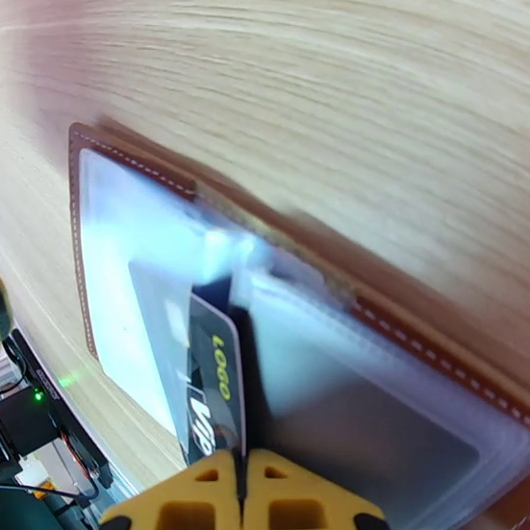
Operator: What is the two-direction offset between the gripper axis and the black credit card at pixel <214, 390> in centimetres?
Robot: Left by 0.7 centimeters, up by 1.7 centimeters.
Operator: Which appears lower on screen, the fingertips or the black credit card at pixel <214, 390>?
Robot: The fingertips.
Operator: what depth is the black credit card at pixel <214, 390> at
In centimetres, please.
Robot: About 9.2 centimeters.
